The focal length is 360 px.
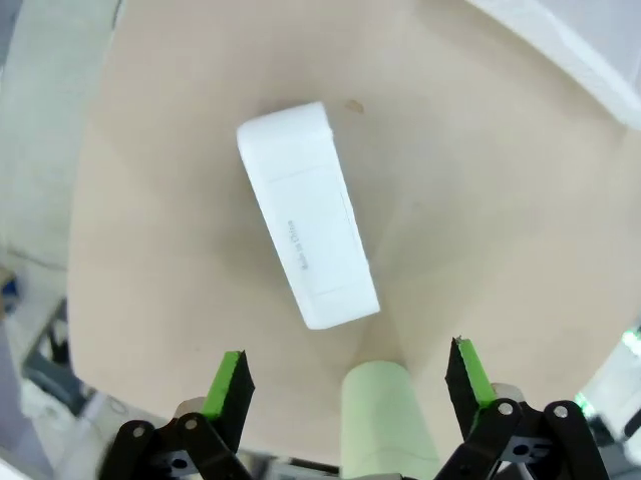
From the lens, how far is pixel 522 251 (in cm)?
27.9

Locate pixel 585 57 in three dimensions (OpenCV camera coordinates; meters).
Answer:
(0.157, -0.112, 0.156)

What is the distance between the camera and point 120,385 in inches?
13.35

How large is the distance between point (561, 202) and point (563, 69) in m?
0.113

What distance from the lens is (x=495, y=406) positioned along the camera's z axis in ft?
0.294

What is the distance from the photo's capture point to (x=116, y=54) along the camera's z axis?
0.217 m

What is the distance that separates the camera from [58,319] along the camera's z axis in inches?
47.95

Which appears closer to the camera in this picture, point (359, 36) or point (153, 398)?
point (359, 36)

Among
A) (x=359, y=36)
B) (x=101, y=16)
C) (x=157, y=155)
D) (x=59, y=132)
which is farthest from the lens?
(x=59, y=132)

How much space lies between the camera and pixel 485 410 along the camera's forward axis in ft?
0.302

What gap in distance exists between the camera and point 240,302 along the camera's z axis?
296 mm

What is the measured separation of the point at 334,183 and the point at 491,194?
0.147 meters

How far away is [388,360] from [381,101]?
226mm

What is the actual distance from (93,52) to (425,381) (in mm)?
1417

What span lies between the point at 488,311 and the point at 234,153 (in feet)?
0.833

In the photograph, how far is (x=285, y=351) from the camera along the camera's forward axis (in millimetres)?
316

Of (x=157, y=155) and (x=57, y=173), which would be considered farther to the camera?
(x=57, y=173)

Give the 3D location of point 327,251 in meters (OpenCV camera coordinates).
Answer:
(0.004, 0.006, 0.200)

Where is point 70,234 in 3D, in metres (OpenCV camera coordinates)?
(-0.224, -0.007, 0.272)

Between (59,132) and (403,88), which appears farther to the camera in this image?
(59,132)

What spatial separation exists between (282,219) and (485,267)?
18.7 centimetres

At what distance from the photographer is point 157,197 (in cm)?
26.0

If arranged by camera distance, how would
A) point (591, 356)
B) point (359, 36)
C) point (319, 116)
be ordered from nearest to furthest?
point (319, 116) → point (359, 36) → point (591, 356)
